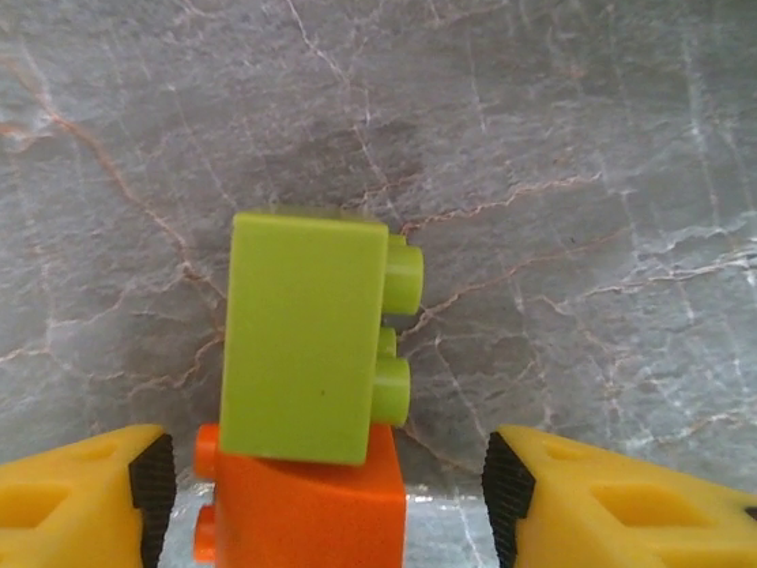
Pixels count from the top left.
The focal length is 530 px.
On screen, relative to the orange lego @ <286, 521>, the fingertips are higher.
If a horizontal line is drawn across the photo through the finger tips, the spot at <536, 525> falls below it.
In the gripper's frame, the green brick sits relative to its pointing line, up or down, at 3 centimetres up.
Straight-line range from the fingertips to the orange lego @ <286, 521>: 2 centimetres.
